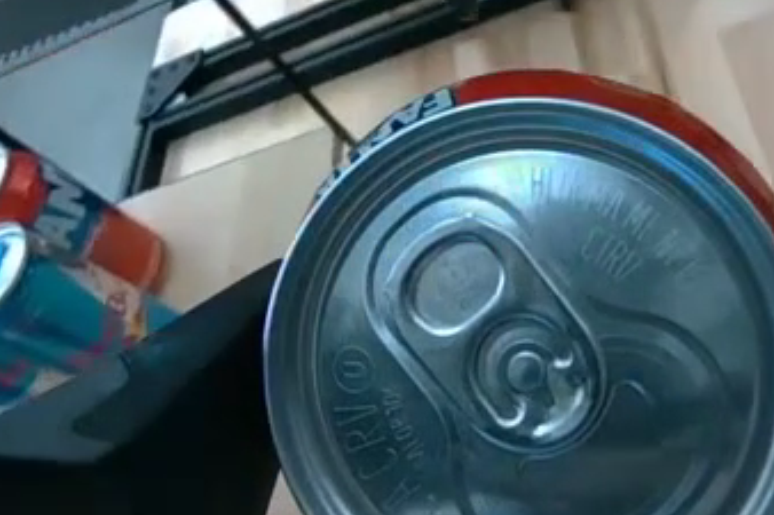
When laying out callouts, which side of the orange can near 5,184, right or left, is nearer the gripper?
right

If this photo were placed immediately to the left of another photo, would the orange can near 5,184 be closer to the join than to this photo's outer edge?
no

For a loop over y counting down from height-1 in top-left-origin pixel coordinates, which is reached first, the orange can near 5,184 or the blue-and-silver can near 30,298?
the blue-and-silver can

